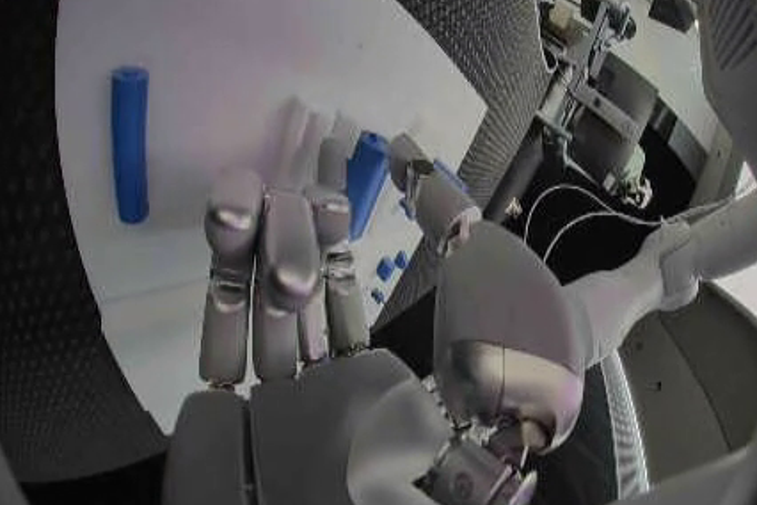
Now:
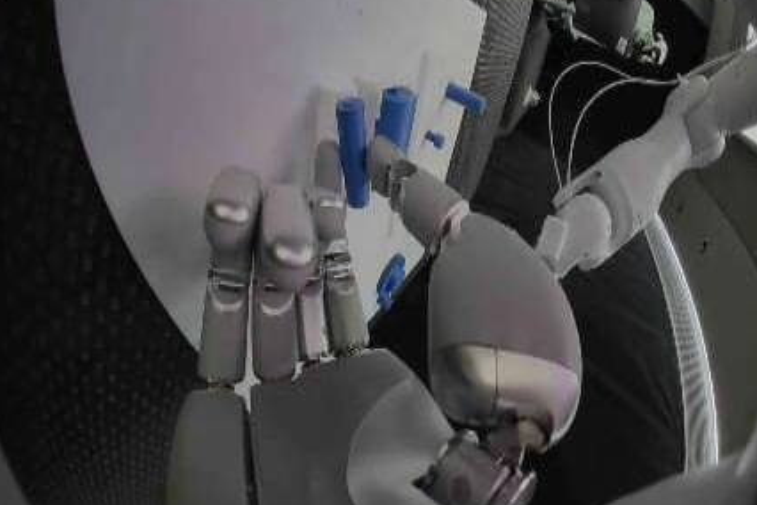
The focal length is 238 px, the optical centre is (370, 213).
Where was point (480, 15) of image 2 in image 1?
[481, 107]
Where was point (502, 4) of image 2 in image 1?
[503, 106]
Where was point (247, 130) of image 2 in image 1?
[216, 107]
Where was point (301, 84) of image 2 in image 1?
[283, 88]
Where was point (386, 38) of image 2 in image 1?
[382, 85]
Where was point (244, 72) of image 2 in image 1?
[230, 47]
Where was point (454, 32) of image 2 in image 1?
[451, 112]
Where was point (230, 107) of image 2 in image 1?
[206, 74]
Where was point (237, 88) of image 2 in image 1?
[218, 59]
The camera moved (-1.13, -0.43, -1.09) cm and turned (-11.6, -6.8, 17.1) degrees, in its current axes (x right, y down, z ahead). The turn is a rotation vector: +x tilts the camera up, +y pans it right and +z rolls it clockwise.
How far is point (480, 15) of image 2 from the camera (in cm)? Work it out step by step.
Match in image 1: (481, 107)
Lens distortion: too large to triangulate
Estimated depth ≈ 24.2 cm
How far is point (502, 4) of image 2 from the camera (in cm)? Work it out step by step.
Match in image 1: (503, 106)
Lens distortion: too large to triangulate
Estimated depth ≈ 29.3 cm
